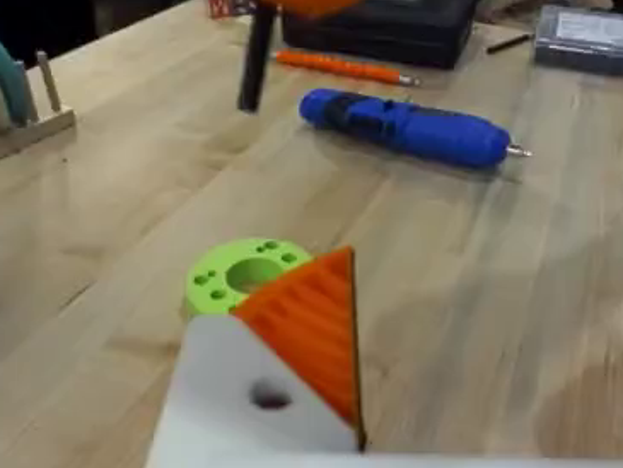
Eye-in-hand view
- front-most of the thin black screw at x=251, y=45, the surface at x=19, y=125: thin black screw at x=251, y=45
- sensor-to-surface at x=429, y=356 distance (mm): 380
- the surface at x=0, y=313 camera depth (mm): 411
- point-to-point distance the surface at x=238, y=395–the thin black screw at x=251, y=45 (mm): 72
- distance the surface at x=0, y=313 to the surface at x=427, y=16 (mm): 589
- depth reading for the surface at x=238, y=395 (mm): 134
